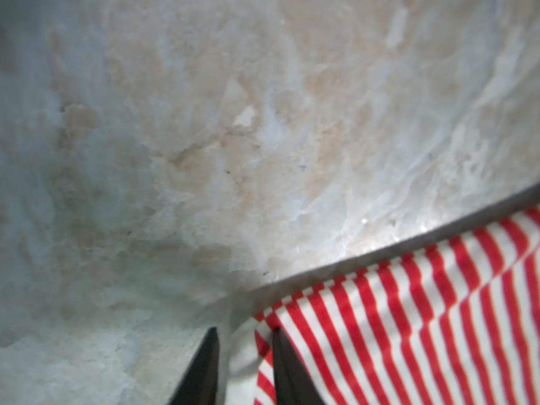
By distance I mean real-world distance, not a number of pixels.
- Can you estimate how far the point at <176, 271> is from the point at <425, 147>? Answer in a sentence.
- Measured in 3D, the distance from the point at <425, 147> to the point at <176, 271> is 4.2 in.
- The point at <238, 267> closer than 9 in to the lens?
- Yep.
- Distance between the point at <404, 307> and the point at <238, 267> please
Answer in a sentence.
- A string stretched from the point at <404, 307> to the point at <238, 267> would measure 2.7 in.
